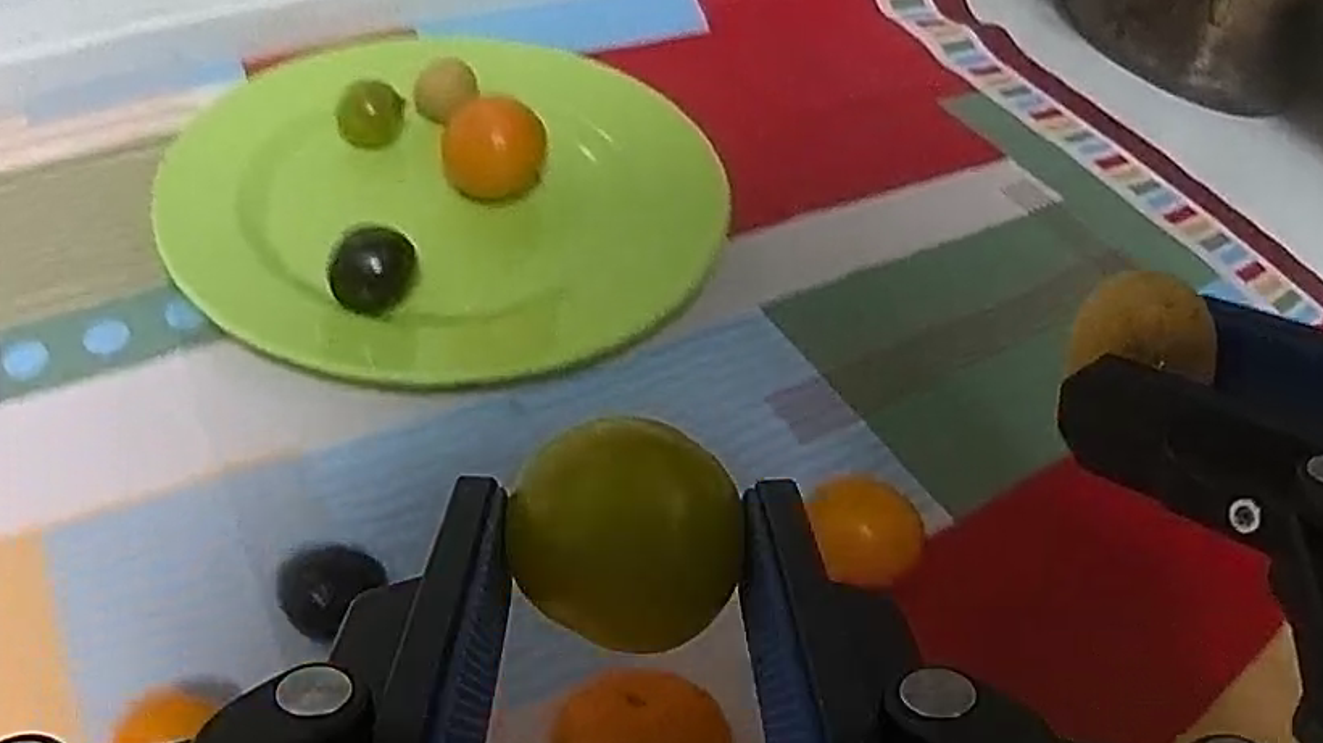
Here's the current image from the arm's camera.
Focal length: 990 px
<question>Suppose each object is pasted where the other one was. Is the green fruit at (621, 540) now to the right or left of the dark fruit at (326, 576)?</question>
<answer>Left.</answer>
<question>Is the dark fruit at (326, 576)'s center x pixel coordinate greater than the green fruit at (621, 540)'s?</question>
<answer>No.</answer>
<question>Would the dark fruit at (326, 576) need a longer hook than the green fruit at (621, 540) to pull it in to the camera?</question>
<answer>Yes.</answer>
